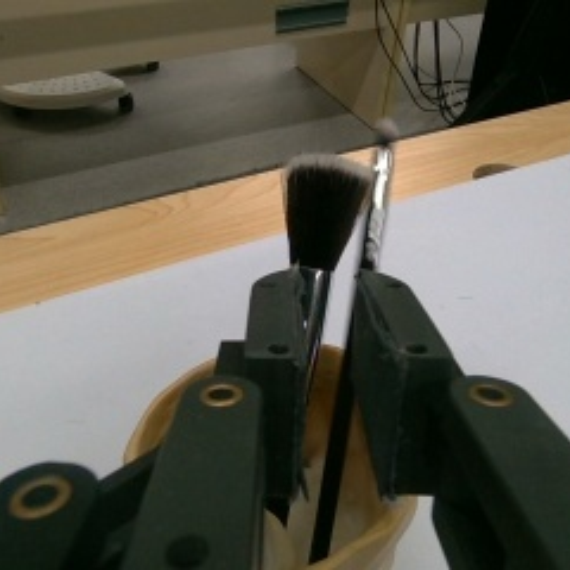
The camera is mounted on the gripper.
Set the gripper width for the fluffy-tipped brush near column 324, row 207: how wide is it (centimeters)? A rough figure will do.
2 centimeters
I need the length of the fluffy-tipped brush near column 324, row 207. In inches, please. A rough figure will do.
1 inch
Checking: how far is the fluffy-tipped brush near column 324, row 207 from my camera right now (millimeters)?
131 millimeters
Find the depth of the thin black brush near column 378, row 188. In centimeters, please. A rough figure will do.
14 centimeters
